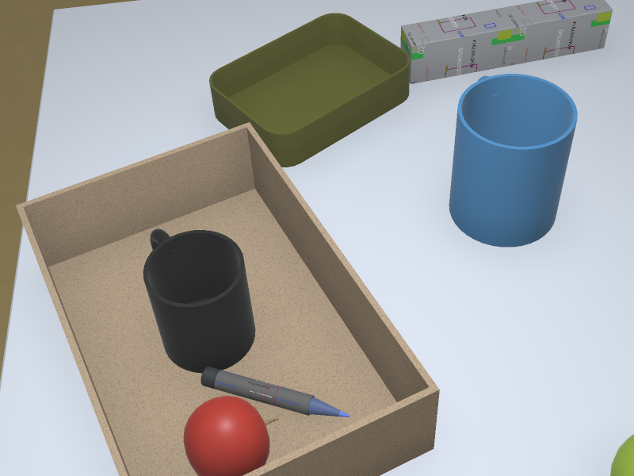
distance from the box at pixel (504, 37) to the mug at pixel (505, 176) (cm): 25
the box at pixel (504, 37) depth (cm): 87
the mug at pixel (505, 176) camera depth (cm): 68
depth reading for the marker at pixel (267, 393) (cm): 63
distance camera to the spot at pixel (250, 103) (cm): 88
camera range to the spot at pixel (496, 60) (cm): 89
less depth (the spot at pixel (255, 243) vs the spot at pixel (338, 96)): spot at pixel (255, 243)
Euclidean distance the marker at pixel (267, 393) to the spot at pixel (496, 60) (cm): 44
